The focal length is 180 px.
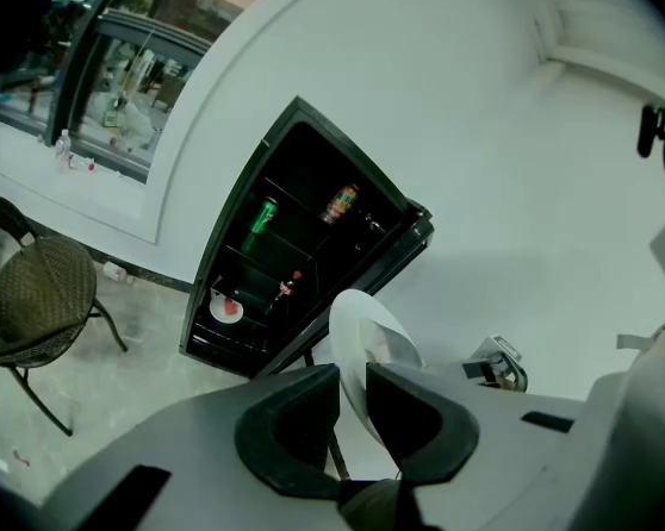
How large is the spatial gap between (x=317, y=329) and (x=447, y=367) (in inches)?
15.92

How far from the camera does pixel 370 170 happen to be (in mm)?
347

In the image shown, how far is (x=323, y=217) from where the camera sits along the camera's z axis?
55.1cm

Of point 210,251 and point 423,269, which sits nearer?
point 210,251

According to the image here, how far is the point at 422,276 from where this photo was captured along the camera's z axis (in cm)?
67.3

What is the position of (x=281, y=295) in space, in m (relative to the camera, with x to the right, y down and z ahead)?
(-0.198, 0.116, 0.686)

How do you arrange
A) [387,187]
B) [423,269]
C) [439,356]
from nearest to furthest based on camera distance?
[387,187], [439,356], [423,269]

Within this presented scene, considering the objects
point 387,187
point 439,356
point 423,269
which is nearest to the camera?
point 387,187

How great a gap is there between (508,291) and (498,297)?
0.037 m

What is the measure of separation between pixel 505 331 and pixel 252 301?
1.017 meters

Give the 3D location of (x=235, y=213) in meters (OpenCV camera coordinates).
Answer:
(-0.211, -0.114, 0.369)

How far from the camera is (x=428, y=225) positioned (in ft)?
1.205

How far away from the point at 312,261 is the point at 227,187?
1.422 ft

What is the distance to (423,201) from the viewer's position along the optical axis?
2.452 feet

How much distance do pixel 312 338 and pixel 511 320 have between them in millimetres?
633

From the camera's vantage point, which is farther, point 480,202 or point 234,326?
point 234,326

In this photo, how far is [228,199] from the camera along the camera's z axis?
35.1 centimetres

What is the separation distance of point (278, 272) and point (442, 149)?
0.888 m

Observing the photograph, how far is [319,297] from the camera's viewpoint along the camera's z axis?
0.545 metres

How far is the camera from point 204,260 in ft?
1.367

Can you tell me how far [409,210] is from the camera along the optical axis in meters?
0.397

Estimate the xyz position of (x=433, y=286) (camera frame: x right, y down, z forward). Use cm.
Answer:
(38.7, 7.7, 62.8)

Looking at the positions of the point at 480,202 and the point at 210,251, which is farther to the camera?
the point at 480,202
